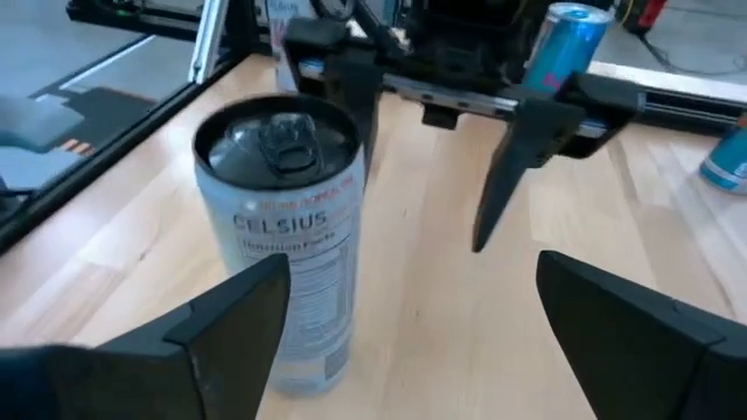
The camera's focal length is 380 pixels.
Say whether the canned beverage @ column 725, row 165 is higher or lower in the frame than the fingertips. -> higher
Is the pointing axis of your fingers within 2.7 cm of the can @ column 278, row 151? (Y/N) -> N
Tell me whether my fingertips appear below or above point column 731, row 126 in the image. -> below
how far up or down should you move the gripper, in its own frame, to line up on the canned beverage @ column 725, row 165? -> down by 3.4 cm
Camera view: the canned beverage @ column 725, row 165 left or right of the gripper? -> right
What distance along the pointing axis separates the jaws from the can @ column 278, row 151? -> 3.0 cm
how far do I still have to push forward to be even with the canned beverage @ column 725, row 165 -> 26.6 cm
